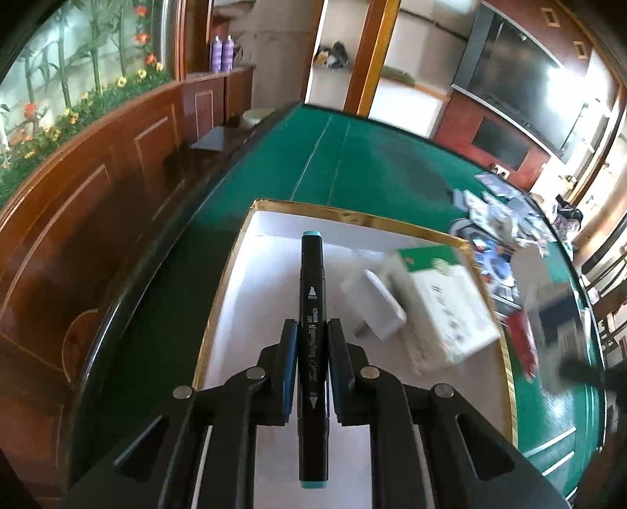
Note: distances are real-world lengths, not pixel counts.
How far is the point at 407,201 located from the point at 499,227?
21.1 cm

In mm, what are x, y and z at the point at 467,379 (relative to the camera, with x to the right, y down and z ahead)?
(138, 104, 164)

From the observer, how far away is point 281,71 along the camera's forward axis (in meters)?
1.166

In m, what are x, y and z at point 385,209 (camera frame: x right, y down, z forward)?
(0.095, -0.070, 0.301)

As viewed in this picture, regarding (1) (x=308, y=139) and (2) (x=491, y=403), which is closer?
(2) (x=491, y=403)

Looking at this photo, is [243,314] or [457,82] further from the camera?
[457,82]

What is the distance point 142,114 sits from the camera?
0.639m

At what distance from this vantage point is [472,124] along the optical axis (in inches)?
45.53

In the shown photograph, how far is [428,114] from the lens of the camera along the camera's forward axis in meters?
1.211

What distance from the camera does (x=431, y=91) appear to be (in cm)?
108.0

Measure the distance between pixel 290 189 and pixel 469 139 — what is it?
5.468 feet

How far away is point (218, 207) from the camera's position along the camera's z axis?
25.1 centimetres

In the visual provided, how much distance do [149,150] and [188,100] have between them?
13.46 inches

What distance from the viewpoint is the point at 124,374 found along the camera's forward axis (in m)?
0.132

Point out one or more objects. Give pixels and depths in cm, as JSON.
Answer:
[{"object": "gold-rimmed white tray", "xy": [353, 214], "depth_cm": 21.6}, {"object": "black art marker", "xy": [312, 313], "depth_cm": 11.9}, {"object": "white charger plug", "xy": [378, 309], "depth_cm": 16.1}, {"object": "green bench", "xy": [353, 165], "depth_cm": 35.8}]

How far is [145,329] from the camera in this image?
0.159 m

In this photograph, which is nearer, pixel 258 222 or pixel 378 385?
pixel 378 385

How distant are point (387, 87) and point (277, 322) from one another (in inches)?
61.15
